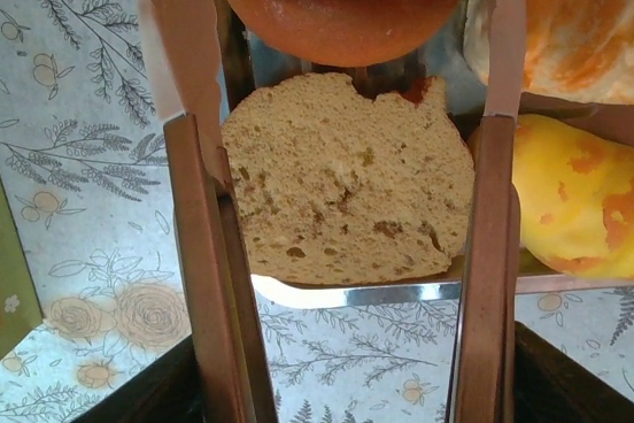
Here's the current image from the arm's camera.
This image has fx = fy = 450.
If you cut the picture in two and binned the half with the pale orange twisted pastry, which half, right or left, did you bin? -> right
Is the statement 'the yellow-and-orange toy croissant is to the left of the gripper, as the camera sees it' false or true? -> false
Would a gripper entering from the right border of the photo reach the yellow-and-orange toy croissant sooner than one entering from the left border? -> yes
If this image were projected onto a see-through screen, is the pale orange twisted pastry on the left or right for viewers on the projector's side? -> right
